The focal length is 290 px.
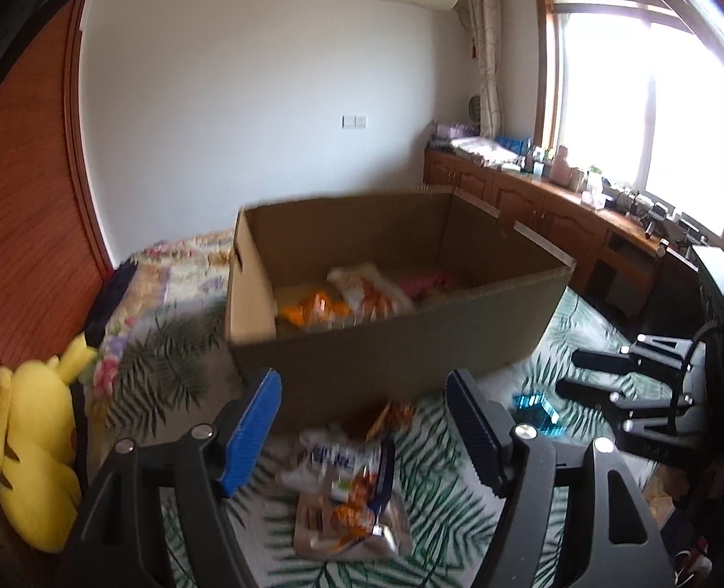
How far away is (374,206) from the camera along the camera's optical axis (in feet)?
1.247

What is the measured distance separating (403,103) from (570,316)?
202.4cm

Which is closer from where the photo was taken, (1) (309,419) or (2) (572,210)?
(1) (309,419)

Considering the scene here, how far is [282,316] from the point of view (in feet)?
1.127

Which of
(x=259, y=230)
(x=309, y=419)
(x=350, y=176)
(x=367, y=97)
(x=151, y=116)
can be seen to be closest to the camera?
(x=309, y=419)

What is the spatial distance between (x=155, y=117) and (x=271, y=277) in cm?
181.1

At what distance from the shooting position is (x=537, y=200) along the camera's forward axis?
1251 millimetres

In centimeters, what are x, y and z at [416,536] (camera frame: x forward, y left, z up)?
(15.4, -3.9, -17.5)

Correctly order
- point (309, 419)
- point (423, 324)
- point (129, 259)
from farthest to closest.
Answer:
point (129, 259) > point (309, 419) > point (423, 324)

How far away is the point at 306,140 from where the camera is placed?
1747 mm

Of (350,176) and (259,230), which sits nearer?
(259,230)

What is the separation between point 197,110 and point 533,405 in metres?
2.055

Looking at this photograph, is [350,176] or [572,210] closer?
[572,210]

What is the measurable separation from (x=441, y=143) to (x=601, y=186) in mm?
1186

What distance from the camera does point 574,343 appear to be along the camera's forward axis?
1.026 ft

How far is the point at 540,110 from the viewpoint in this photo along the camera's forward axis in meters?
1.345

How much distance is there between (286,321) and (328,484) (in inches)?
7.94

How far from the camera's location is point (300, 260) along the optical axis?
0.388m

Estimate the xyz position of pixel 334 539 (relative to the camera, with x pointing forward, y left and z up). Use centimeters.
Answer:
(14.7, 2.0, -16.8)

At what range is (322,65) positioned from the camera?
4.796 feet

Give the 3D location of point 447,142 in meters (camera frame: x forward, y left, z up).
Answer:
(1.817, -0.599, 1.073)

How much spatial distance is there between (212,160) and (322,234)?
170.1 cm

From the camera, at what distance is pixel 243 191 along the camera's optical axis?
1.785 m
